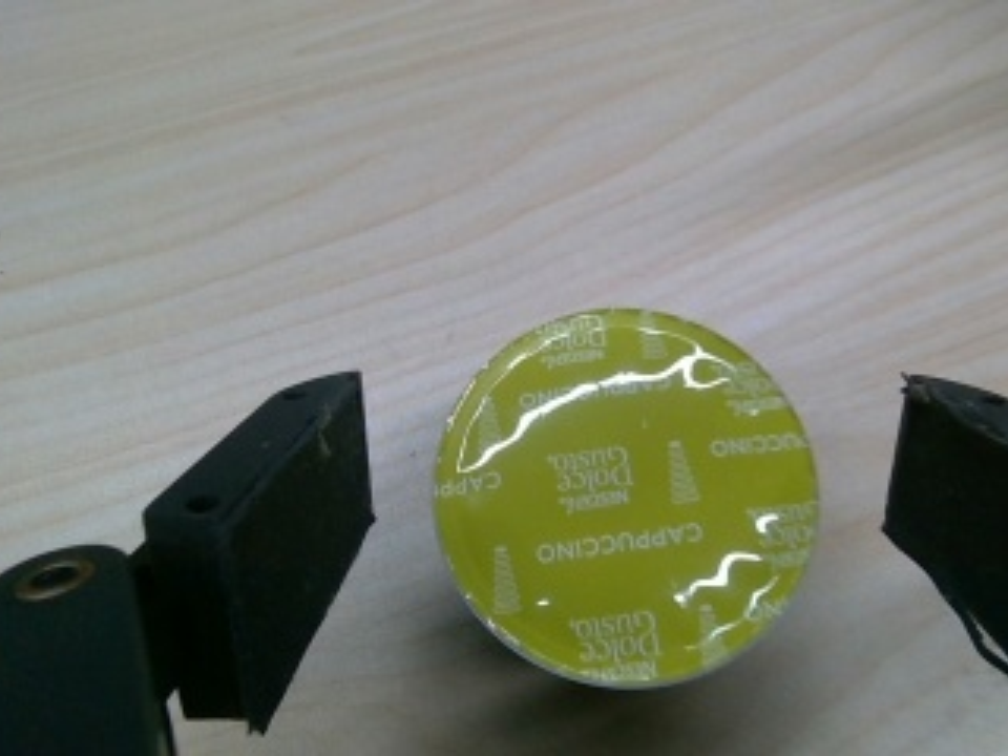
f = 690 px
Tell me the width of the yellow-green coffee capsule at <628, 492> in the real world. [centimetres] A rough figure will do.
approx. 5 centimetres
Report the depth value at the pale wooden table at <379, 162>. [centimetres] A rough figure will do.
approx. 17 centimetres
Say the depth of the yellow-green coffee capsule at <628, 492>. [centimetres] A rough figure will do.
approx. 9 centimetres
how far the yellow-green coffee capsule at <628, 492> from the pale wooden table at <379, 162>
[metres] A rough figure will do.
approx. 0.12 metres
